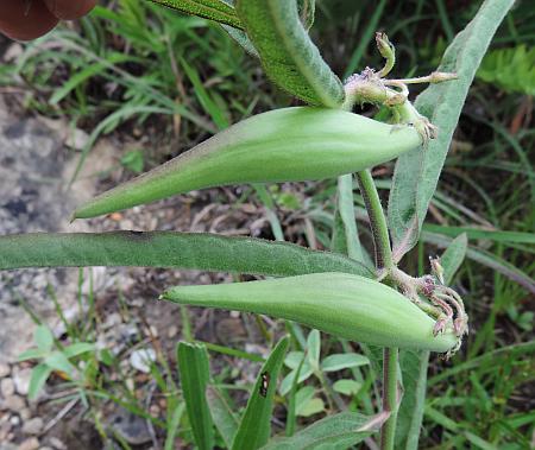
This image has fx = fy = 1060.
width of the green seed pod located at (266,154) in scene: 17 mm
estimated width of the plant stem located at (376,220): 5 mm
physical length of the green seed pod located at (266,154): 88 mm
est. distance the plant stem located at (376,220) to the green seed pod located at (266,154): 55 mm
